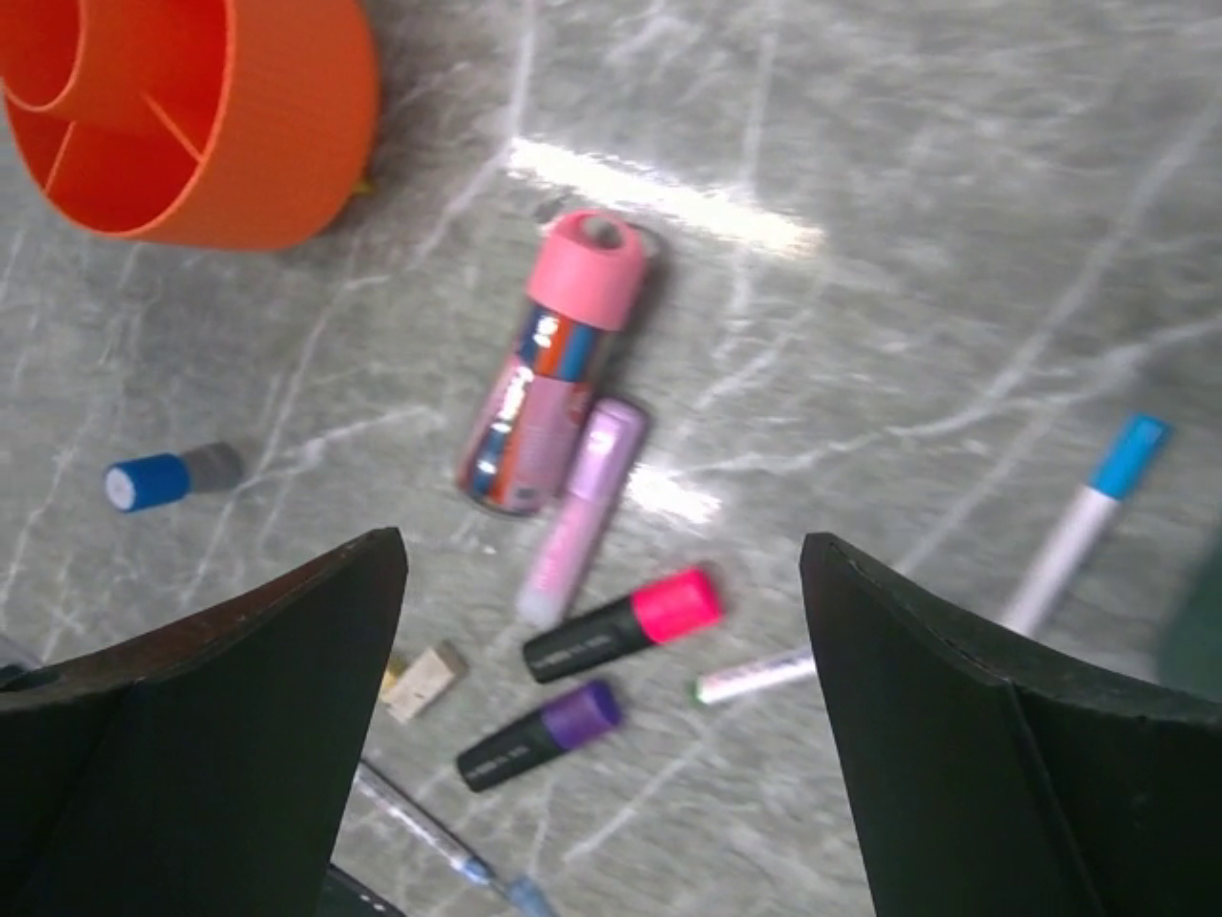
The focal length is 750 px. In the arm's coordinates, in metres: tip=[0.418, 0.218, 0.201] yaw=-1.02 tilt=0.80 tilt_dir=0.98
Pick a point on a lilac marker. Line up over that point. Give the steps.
Lilac marker: pixel (617, 428)
Going straight down, the gripper lands at: (787, 432)
Gap right in the picture ≈ -0.070 m
Gap up in the picture ≈ 0.000 m
Picture right, in the arm's axes = (cos(yaw), sin(yaw)) = (cos(-1.02), sin(-1.02)) = (0.523, -0.852)
Picture up, in the arm's axes = (-sin(yaw), cos(yaw)) = (0.852, 0.523)
Move = gap right × picture right + gap up × picture up = -0.070 × (0.523, -0.852) + 0.000 × (0.852, 0.523) = (-0.037, 0.060) m
Target = tip + move = (0.418, 0.218) + (-0.037, 0.060) = (0.381, 0.278) m
Length of the move = √((-0.037)² + 0.060²) = 0.070 m
Lined up to begin with (within 0.02 m)? 0.070 ≥ 0.02, so no
